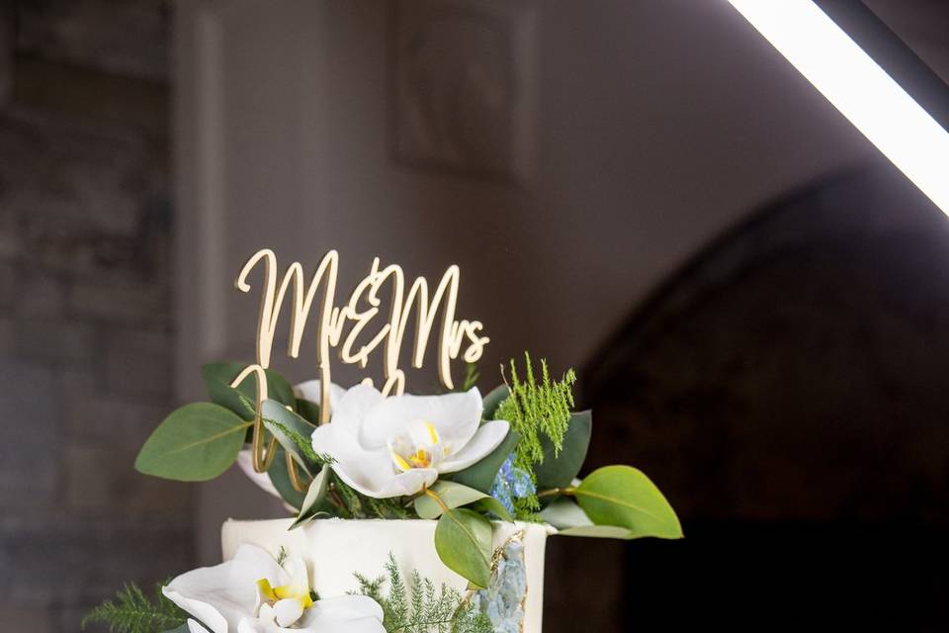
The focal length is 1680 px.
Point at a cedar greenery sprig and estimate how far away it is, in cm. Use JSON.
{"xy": [536, 417], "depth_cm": 81.8}
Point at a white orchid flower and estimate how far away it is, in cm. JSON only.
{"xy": [405, 438], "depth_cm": 79.0}
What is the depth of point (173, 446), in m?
0.82
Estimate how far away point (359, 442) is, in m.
0.79
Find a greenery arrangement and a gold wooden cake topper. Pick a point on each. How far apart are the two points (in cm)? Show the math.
Greenery arrangement: at (452, 497), depth ≈ 76.9 cm
Gold wooden cake topper: at (356, 331), depth ≈ 86.2 cm
Difference in the image plane ≈ 9.0 cm
Depth difference = 86.2 - 76.9 = 9.3 cm
Distance = √(difference in the image plane² + depth difference²) = √(9.0² + 9.3²) = 12.9 cm
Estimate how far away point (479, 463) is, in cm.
78.4
